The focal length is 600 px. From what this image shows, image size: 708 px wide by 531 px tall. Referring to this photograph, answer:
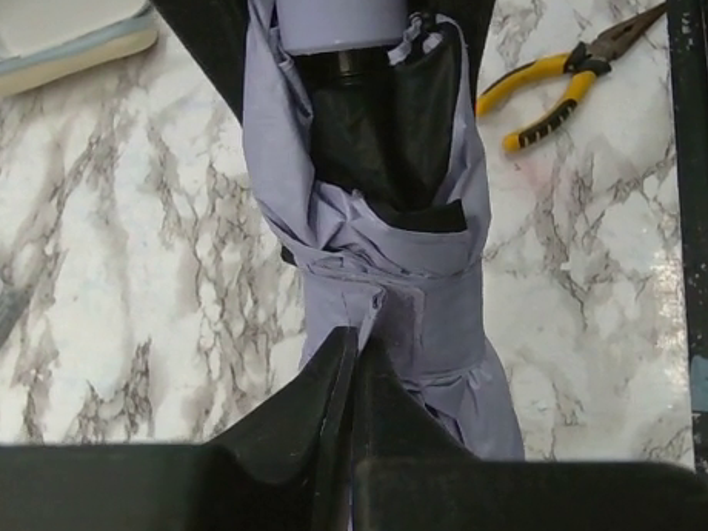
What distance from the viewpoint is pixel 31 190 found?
1.806ft

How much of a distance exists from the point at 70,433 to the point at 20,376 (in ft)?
0.232

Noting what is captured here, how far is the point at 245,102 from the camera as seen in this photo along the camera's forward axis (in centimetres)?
13.2

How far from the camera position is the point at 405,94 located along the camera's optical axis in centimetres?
11.8

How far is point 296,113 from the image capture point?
0.130m

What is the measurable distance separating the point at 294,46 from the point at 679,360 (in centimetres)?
33.2

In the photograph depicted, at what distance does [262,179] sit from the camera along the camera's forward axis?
136mm

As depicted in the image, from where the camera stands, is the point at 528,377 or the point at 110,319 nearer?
the point at 528,377

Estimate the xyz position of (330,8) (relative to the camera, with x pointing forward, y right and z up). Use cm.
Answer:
(11.8, -0.5, 5.0)

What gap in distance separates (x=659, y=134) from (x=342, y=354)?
0.374m

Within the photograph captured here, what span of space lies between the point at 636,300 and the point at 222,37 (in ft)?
1.093

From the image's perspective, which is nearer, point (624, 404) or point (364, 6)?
point (364, 6)

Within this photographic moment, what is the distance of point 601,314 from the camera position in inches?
14.97

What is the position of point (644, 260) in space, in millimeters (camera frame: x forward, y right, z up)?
(384, 189, 3)

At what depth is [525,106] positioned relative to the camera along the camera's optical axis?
446 millimetres

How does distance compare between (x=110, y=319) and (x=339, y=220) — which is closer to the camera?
(x=339, y=220)

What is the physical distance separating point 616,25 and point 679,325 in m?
0.228

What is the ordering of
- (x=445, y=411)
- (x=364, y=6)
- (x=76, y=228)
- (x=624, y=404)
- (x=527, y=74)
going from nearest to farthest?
(x=364, y=6) < (x=445, y=411) < (x=624, y=404) < (x=527, y=74) < (x=76, y=228)

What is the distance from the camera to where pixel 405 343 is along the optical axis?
14.5 centimetres

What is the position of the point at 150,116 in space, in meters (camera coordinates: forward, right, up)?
(0.542, -0.180, 0.132)

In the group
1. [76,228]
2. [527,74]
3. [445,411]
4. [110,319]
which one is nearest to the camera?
[445,411]

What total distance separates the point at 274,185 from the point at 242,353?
32.1cm

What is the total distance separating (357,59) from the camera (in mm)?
122
